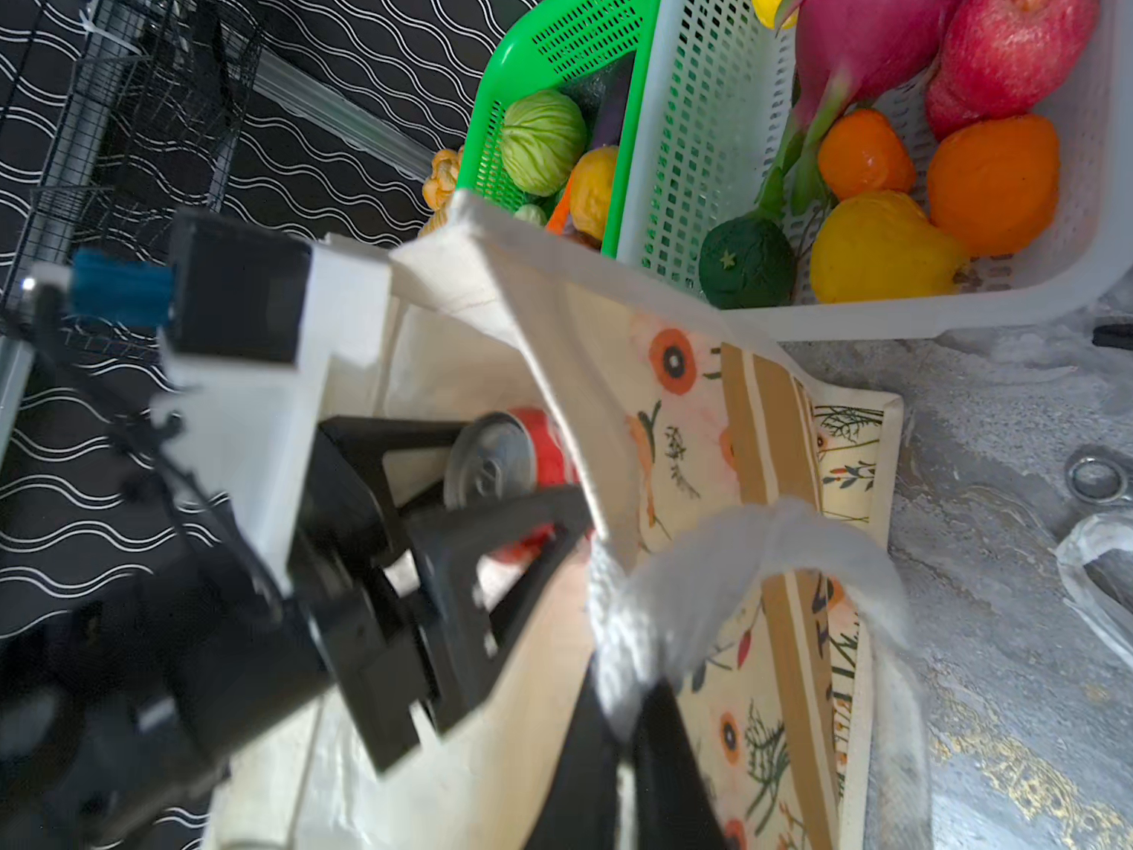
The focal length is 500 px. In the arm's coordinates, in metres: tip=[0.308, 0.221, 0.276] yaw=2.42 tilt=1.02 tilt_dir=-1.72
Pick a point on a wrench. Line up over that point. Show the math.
Wrench: at (1103, 483)
Going straight down, the gripper lands at: (923, 603)
Gap right in the image ≈ 0.089 m
Gap up in the image ≈ 0.055 m
Image right, in the arm's axes = (cos(yaw), sin(yaw)) = (cos(2.42), sin(2.42)) = (-0.751, 0.661)
Image up, in the arm's axes = (-sin(yaw), cos(yaw)) = (-0.661, -0.751)
Move = gap right * image right + gap up * image up = 0.089 * (-0.751, 0.661) + 0.055 * (-0.661, -0.751) = (-0.103, 0.018) m
New position = tip + move = (0.308, 0.221) + (-0.103, 0.018) = (0.205, 0.239) m
Distance to move = sqrt((-0.103)^2 + 0.018^2) = 0.105 m
Lined up before the move (within 0.02 m)? 0.105 >= 0.02, so no
